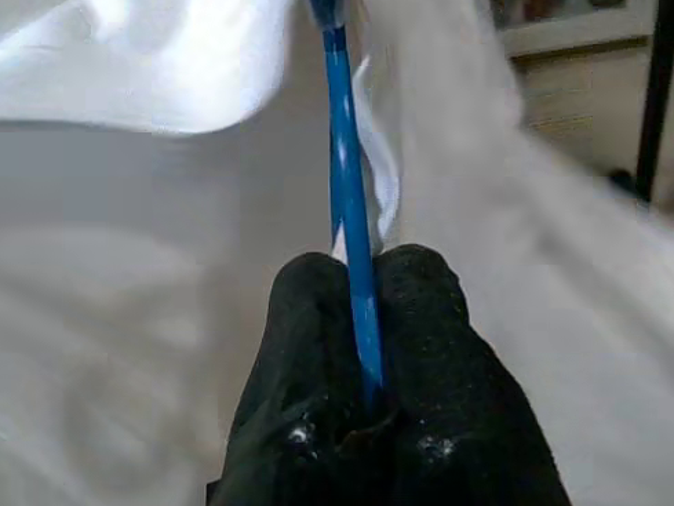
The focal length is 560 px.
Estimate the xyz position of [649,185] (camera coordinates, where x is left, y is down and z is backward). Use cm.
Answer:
(-33.5, -7.3, -59.4)

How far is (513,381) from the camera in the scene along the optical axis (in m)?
0.066

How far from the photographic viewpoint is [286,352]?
0.067m

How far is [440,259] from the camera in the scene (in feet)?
0.282

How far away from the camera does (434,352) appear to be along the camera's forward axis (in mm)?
66

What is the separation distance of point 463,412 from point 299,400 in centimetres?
1.7

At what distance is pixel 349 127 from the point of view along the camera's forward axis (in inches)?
3.13

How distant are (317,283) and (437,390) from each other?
0.024m

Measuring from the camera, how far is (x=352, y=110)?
8.1cm

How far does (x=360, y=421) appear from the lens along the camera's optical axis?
0.062 metres

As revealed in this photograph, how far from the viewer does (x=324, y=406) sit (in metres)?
0.061

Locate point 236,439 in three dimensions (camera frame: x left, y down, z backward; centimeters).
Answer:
(1.1, 2.1, -6.3)
